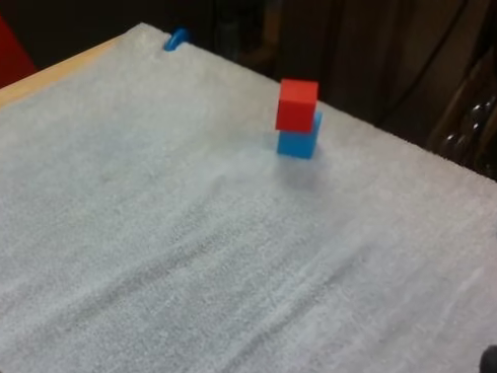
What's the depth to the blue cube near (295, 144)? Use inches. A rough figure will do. 26 inches
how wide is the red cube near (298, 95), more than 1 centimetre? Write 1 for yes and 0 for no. 1
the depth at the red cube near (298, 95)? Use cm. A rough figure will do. 61 centimetres
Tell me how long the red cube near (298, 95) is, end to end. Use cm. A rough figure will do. 5 centimetres
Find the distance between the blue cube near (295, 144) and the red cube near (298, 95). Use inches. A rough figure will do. 2 inches
